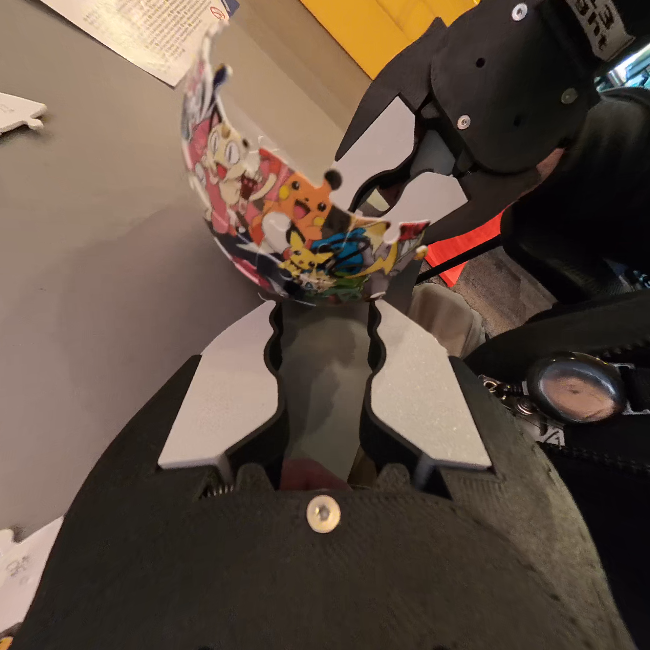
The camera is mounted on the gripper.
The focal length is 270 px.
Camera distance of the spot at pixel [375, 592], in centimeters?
4.0 centimeters
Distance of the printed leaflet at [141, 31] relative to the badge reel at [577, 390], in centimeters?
32.8 centimeters
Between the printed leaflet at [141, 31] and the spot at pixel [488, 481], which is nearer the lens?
The spot at pixel [488, 481]
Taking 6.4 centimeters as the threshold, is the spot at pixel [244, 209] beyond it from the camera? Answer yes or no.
Yes
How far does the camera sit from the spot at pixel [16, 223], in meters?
0.118 meters
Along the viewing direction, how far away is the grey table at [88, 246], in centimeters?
12.8 centimeters
